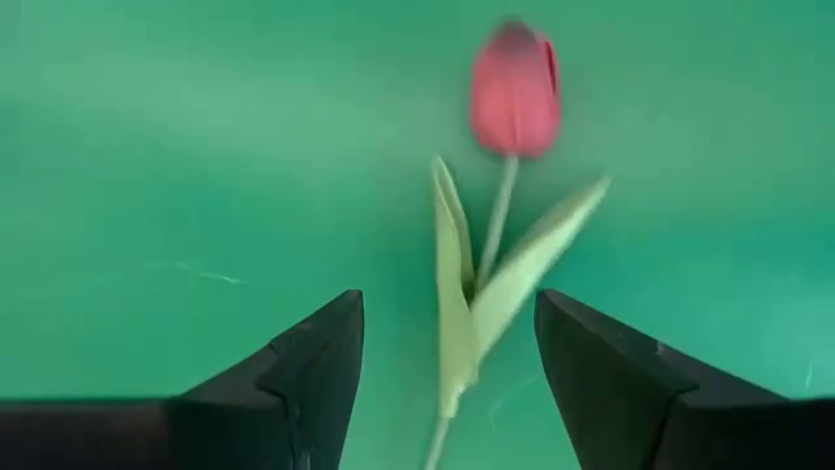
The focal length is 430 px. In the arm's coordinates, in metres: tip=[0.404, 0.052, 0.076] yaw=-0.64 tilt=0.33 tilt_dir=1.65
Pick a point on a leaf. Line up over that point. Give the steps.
Leaf: at (540, 248)
Where the gripper would land: (479, 256)
Gap right in the image ≈ 0.025 m
Gap up in the image ≈ 0.005 m
Image right, in the arm's axes = (cos(yaw), sin(yaw)) = (cos(-0.64), sin(-0.64)) = (0.802, -0.597)
Image up, in the arm's axes = (-sin(yaw), cos(yaw)) = (0.597, 0.802)
Move = gap right × image right + gap up × image up = 0.025 × (0.802, -0.597) + 0.005 × (0.597, 0.802) = (0.023, -0.011) m
Goal = tip + move = (0.404, 0.052) + (0.023, -0.011) = (0.427, 0.041) m
Length of the move = √(0.023² + (-0.011)²) = 0.025 m
Lined up before moving (within 0.02 m)? 0.025 ≥ 0.02, so no
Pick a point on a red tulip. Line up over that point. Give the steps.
Red tulip: at (514, 116)
Where the gripper would land: (479, 256)
Gap right in the image ≈ 0.014 m
Gap up in the image ≈ 0.054 m
Image right, in the arm's axes = (cos(yaw), sin(yaw)) = (cos(-0.64), sin(-0.64)) = (0.802, -0.597)
Image up, in the arm's axes = (-sin(yaw), cos(yaw)) = (0.597, 0.802)
Move = gap right × image right + gap up × image up = 0.014 × (0.802, -0.597) + 0.054 × (0.597, 0.802) = (0.043, 0.035) m
Goal = tip + move = (0.404, 0.052) + (0.043, 0.035) = (0.447, 0.087) m
Length of the move = √(0.043² + 0.035²) = 0.055 m
Lined up before moving (within 0.02 m)? 0.055 ≥ 0.02, so no
